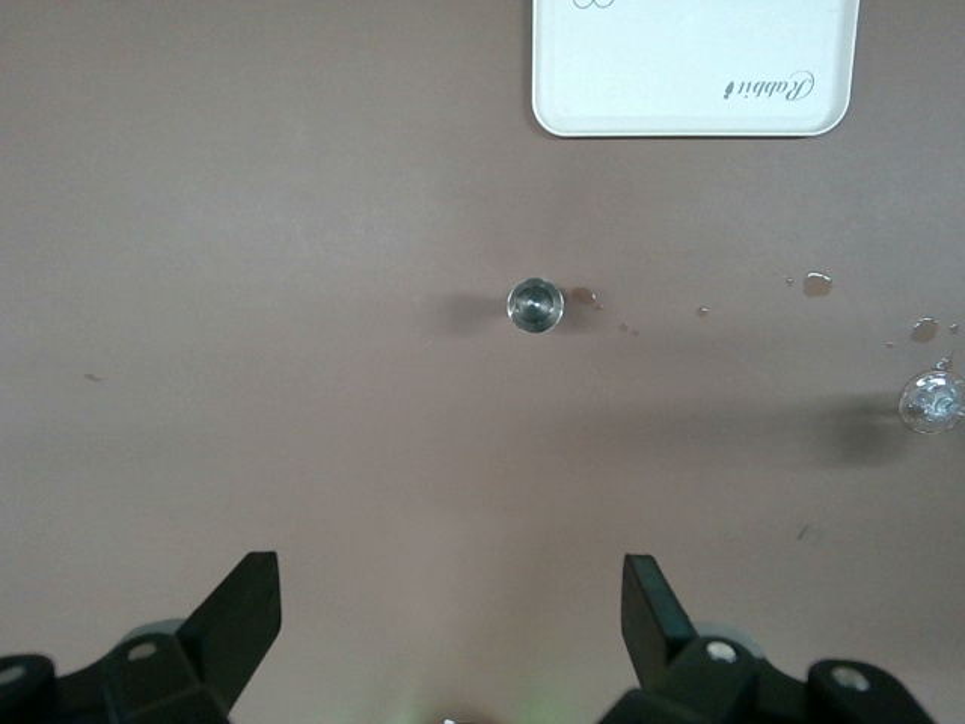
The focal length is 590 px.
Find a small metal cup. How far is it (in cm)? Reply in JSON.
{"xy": [534, 305], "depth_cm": 57.9}
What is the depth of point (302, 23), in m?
0.573
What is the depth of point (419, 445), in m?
0.643
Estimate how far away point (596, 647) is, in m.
0.677
